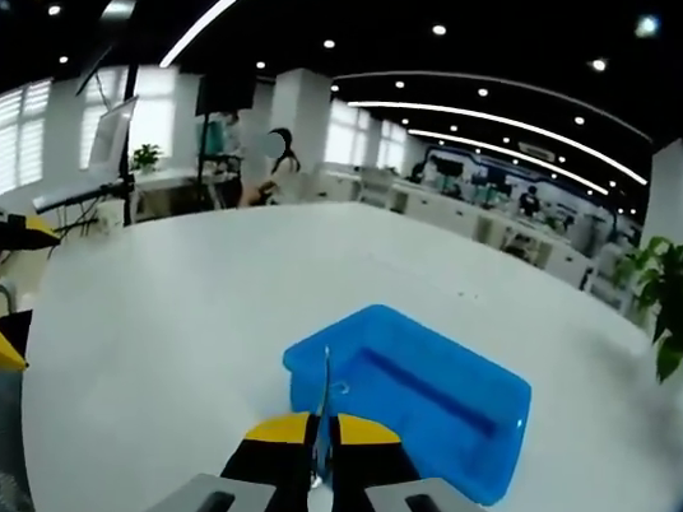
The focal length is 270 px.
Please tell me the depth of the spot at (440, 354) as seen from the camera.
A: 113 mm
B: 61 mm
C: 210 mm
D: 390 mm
C
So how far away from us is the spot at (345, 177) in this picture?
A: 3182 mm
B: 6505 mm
A
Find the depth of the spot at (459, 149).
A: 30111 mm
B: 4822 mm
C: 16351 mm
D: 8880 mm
B
